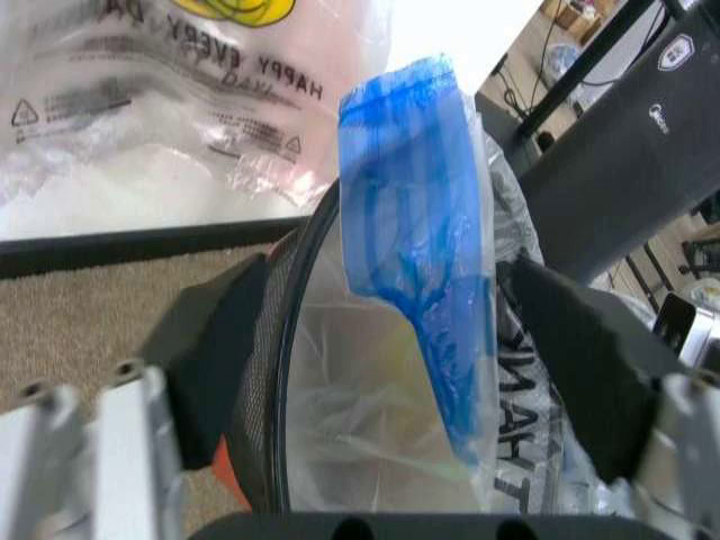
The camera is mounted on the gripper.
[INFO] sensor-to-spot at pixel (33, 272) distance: 45.1 cm
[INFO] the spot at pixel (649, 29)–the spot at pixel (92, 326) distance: 160.8 cm
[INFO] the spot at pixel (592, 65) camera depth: 125.4 cm
